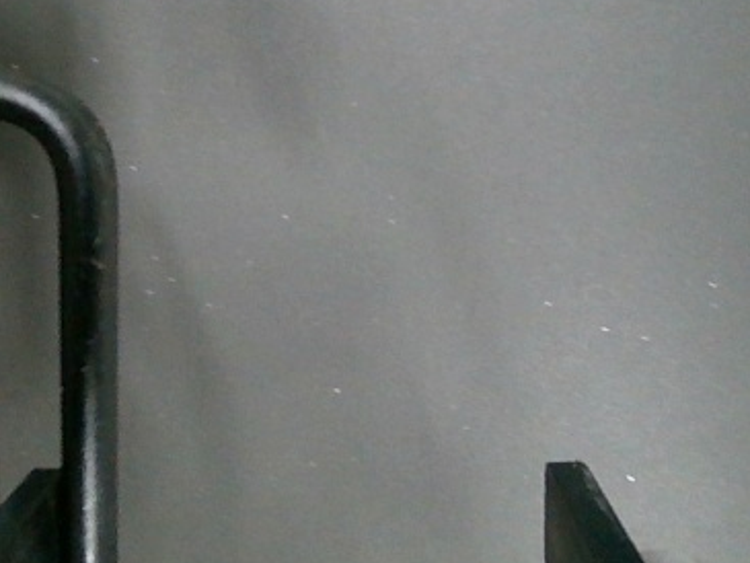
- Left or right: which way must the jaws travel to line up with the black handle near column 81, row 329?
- Left, no doubt.
